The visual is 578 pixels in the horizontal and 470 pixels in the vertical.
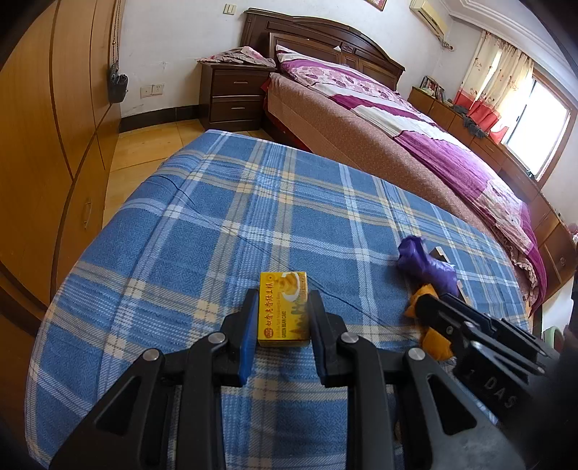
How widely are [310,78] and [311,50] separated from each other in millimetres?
577

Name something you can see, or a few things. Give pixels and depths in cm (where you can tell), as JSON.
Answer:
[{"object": "dark nightstand", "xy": [235, 94], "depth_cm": 121.8}, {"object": "wooden wardrobe", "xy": [47, 145]}, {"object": "blue plaid cloth", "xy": [224, 217], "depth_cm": 16.3}, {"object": "yellow green-bean-cake box", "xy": [284, 309], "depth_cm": 11.1}]

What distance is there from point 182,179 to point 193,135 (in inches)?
56.23

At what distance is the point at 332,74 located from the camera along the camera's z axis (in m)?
1.309

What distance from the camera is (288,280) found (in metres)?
0.120

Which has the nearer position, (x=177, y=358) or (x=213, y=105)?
(x=177, y=358)

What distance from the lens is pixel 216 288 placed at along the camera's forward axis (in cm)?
12.6

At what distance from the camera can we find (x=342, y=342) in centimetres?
7.5

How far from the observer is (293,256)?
0.156 meters

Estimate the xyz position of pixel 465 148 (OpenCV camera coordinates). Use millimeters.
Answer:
(1596, -811, 1371)

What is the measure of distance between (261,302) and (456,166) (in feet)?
2.994

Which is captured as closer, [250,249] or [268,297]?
[268,297]

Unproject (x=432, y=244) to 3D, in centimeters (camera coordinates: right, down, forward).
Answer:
(16.5, 0.7, 21.3)

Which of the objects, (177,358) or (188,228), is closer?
(177,358)

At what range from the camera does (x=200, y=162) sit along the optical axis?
0.651ft

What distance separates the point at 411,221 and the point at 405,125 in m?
0.992

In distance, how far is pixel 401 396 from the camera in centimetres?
5.5

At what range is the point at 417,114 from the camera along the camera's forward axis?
5.304 feet
